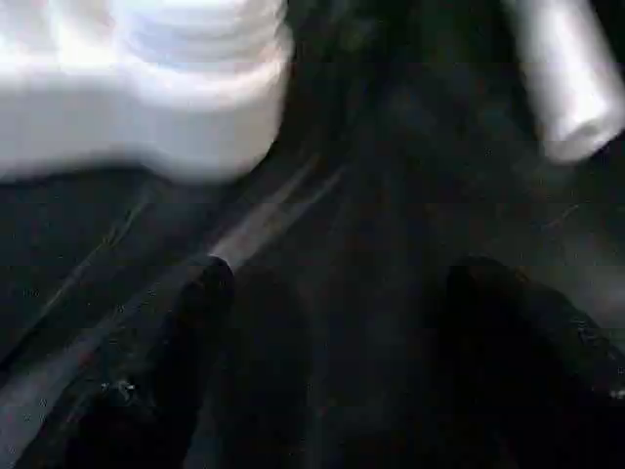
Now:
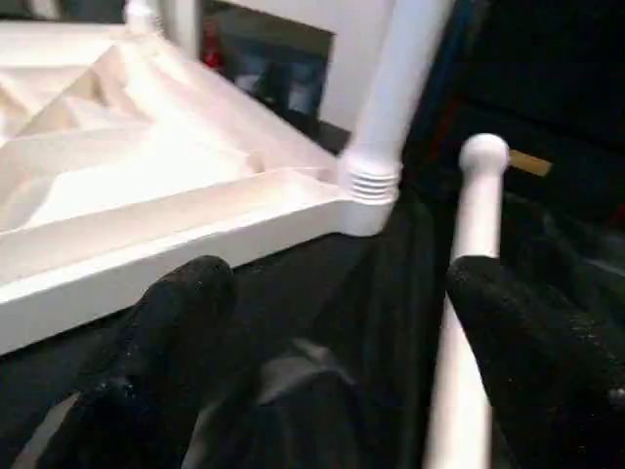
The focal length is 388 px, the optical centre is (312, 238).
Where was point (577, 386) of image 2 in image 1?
on the gripper
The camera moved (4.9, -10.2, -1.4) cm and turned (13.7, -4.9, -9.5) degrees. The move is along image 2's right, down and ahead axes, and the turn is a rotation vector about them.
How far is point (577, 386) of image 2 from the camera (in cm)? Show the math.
Same point in image 1: it moves with the camera, so can't triangulate
Estimated depth ≈ 6.4 cm
